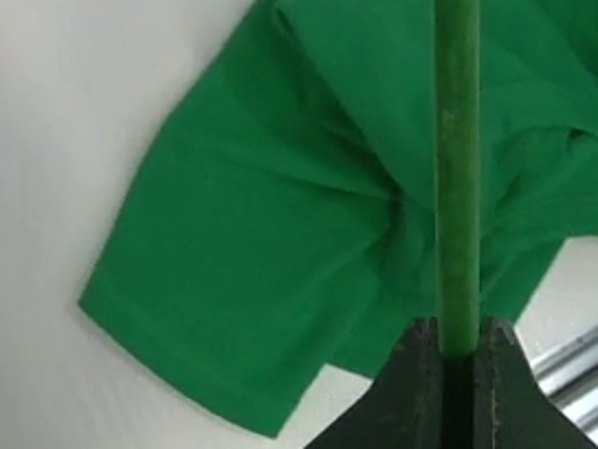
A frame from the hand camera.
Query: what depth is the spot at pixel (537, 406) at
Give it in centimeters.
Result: around 9.7 centimeters
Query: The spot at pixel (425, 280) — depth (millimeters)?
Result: around 387 millimeters
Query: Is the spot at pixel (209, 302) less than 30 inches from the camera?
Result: yes
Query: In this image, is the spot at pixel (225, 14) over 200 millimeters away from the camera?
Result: yes
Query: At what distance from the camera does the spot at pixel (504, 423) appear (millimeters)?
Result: around 92 millimeters
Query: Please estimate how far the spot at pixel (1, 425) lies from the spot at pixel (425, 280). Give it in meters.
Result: around 0.185 meters
